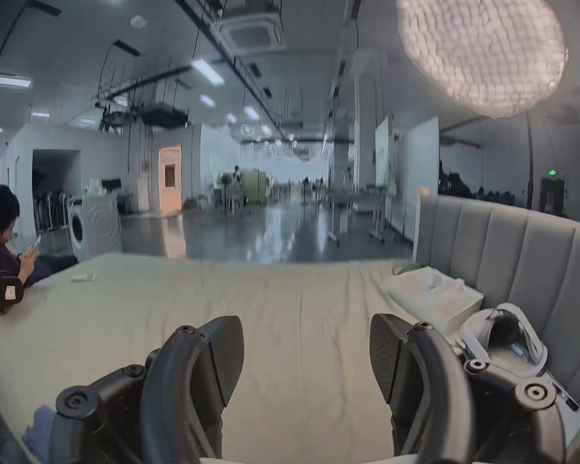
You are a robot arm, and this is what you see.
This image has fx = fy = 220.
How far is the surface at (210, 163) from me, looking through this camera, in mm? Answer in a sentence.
The surface at (210, 163) lies at roughly 6840 mm from the camera.
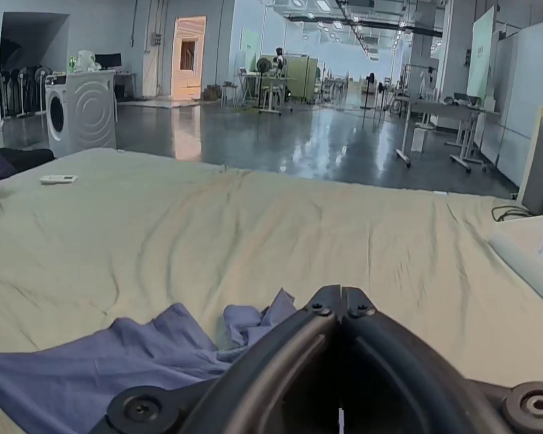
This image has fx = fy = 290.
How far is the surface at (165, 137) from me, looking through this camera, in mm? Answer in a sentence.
The surface at (165, 137) lies at roughly 3788 mm from the camera.
